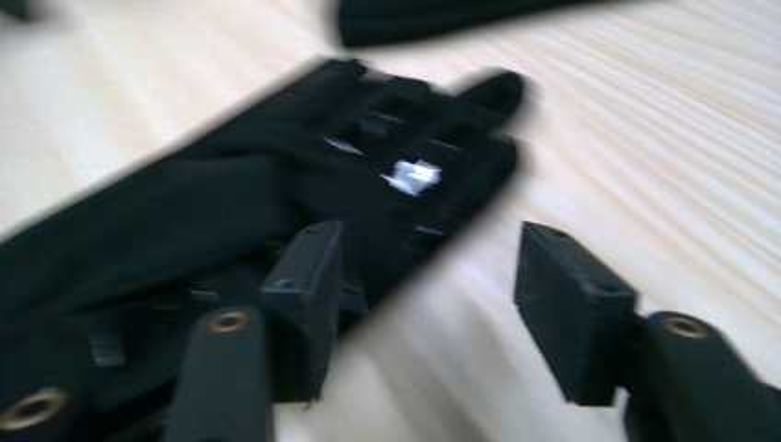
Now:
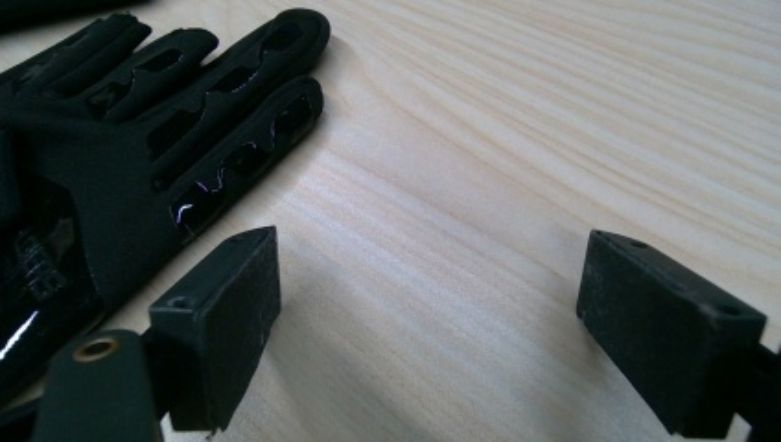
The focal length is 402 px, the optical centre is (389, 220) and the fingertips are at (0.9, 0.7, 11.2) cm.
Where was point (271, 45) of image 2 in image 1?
[481, 103]
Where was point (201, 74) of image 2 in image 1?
[423, 124]
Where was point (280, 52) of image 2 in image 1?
[488, 111]
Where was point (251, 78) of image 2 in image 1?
[464, 132]
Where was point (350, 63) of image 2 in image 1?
[542, 126]
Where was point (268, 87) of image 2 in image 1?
[476, 142]
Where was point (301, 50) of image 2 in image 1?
[505, 112]
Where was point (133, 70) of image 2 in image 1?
[365, 110]
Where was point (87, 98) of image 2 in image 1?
[327, 129]
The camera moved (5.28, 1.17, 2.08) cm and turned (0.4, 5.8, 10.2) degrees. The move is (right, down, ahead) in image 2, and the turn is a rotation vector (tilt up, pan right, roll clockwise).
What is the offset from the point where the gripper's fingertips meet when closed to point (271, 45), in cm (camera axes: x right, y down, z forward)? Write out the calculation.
In image 1: (481, 103)
Lens distortion: small
Without the rotation = (481, 103) rotated by (-0.4, -5.8, -10.2) degrees = (418, 97)
Disparity in x = 418 − 271 = 147 px
Pixels from centre = 418 − 389 = 29 px
Depth = (focal length × move right − pixels from centre × move ahead) / disparity = (402 × 5.28 − 29 × 2.08) / 147 = (2122.56 − 60.32) / 147 = 2062.24 / 147 = 14.0 cm
Right of the camera = (x − centre x) × depth / focal length = (271 − 389) × 14.0 / 402 = -4.1 cm
Down from the camera = (y − centre y) × depth / focal length = (45 − 220) × 14.0 / 402 = -6.1 cm
Offset = (right, down, depth) − fingertips = (-4.1, -6.1, 14.0) − (0.9, 0.7, 11.2) = (-5.0, -6.8, 2.8) cm
Would closing now pinch that exact spot? no
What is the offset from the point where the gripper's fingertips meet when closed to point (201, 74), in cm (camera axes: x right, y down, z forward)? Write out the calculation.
In image 1: (423, 124)
Lens distortion: small
Without the rotation = (423, 124) rotated by (-0.4, -5.8, -10.2) degrees = (365, 126)
Disparity in x = 365 − 201 = 164 px
Pixels from centre = 365 − 389 = -24 px
Depth = (focal length × move right − pixels from centre × move ahead) / disparity = (402 × 5.28 − (-24) × 2.08) / 164 = (2122.56 − (-49.92)) / 164 = 2172.48 / 164 = 13.2 cm
Right of the camera = (x − centre x) × depth / focal length = (201 − 389) × 13.2 / 402 = -6.2 cm
Down from the camera = (y − centre y) × depth / focal length = (74 − 220) × 13.2 / 402 = -4.8 cm
Offset = (right, down, depth) − fingertips = (-6.2, -4.8, 13.2) − (0.9, 0.7, 11.2) = (-7.1, -5.5, 2.0) cm
Would closing now pinch that exact spot? no
